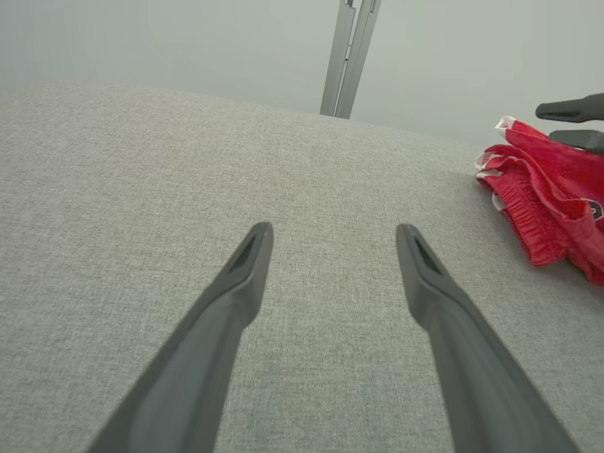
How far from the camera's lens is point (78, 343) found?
0.154m

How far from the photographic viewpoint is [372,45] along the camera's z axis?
0.607 metres

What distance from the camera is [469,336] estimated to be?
0.062 metres

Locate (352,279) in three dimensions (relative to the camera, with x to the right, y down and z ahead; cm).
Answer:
(3.4, 3.4, 19.9)

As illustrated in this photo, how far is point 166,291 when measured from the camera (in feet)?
0.582

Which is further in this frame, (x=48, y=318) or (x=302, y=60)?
(x=302, y=60)

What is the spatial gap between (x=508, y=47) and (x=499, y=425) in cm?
79.2

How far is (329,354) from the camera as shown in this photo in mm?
165

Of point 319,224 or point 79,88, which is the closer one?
point 319,224

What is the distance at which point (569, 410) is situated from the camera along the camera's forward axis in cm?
15.9

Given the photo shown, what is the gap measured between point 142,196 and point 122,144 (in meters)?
0.079

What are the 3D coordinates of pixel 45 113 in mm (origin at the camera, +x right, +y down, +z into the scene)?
(-248, -110, 301)

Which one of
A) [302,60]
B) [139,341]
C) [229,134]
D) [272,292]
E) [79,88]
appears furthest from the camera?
[302,60]

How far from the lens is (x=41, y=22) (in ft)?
1.990

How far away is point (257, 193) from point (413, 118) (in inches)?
23.59

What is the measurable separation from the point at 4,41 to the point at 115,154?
26.88 inches

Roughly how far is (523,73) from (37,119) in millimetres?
848

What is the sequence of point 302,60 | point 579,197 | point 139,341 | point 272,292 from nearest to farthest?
1. point 139,341
2. point 272,292
3. point 579,197
4. point 302,60

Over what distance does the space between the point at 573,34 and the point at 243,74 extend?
0.706m

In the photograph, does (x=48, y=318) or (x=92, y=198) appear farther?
(x=92, y=198)

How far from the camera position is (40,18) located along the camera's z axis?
0.603 m

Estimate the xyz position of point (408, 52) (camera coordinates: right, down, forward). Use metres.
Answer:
(0.225, -0.367, 0.610)

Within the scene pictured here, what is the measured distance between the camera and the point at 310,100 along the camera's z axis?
2.267 ft
